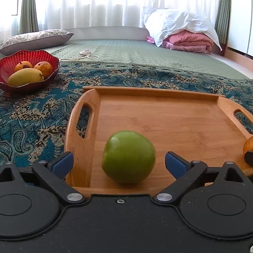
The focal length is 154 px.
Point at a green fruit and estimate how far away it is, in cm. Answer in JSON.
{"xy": [128, 159], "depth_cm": 13.3}
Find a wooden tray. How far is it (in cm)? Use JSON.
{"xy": [172, 117], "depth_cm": 28.5}
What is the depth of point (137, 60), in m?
0.717
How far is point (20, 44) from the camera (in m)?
0.940
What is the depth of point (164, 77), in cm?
49.7
